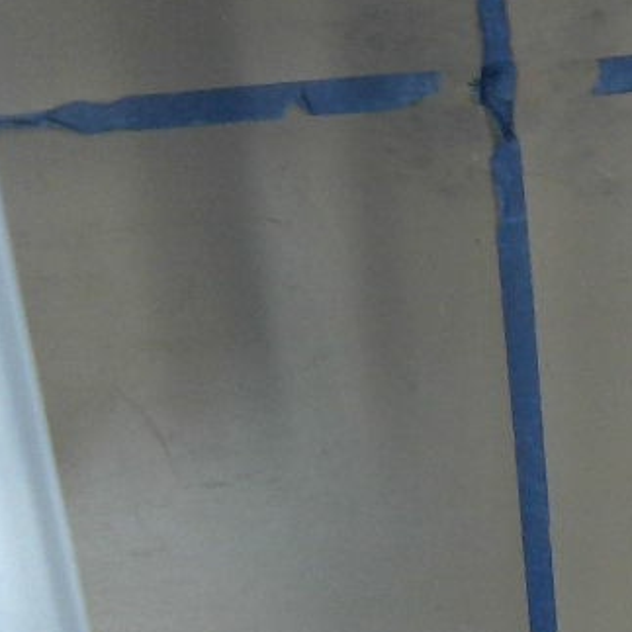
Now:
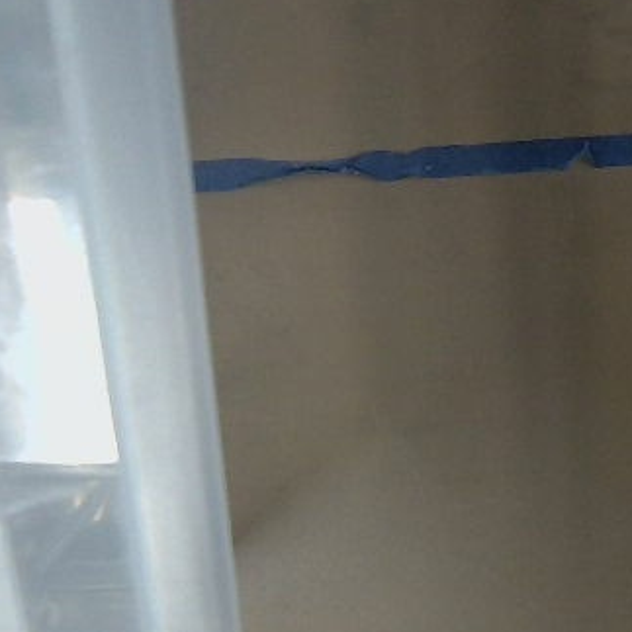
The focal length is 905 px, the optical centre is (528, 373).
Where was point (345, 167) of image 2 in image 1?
[45, 120]
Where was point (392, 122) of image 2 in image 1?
[87, 70]
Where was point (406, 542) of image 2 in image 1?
[161, 520]
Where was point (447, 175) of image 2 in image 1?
[153, 127]
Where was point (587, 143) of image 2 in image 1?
[300, 89]
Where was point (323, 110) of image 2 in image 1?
[14, 59]
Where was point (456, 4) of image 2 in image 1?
out of view
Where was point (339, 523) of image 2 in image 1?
[89, 500]
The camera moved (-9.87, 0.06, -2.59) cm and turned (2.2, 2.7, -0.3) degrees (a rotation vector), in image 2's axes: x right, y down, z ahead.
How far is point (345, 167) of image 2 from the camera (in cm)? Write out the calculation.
In image 1: (45, 120)
Lens distortion: small
Without the rotation = (45, 120) rotated by (-2.2, -2.7, 0.3) degrees = (-5, 148)
Disparity in x = -5 - 345 = -350 px
Pixels from centre = -5 - 528 = -533 px
Depth = (focal length * move right - pixels from centre * move ahead) / disparity = (905 * (-9.87) - (-533) * (-2.59)) / (-350) = (-8932.35 - 1380.47) / (-350) = -10312.82 / (-350) = 29.5 cm
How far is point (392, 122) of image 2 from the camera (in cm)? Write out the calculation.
In image 1: (87, 70)
Lens distortion: small
Without the rotation = (87, 70) rotated by (-2.2, -2.7, 0.3) degrees = (40, 99)
Disparity in x = 40 - 392 = -352 px
Pixels from centre = 40 - 528 = -488 px
Depth = (focal length * move right - pixels from centre * move ahead) / disparity = (905 * (-9.87) - (-488) * (-2.59)) / (-352) = (-8932.35 - 1263.92) / (-352) = -10196.27 / (-352) = 29.0 cm
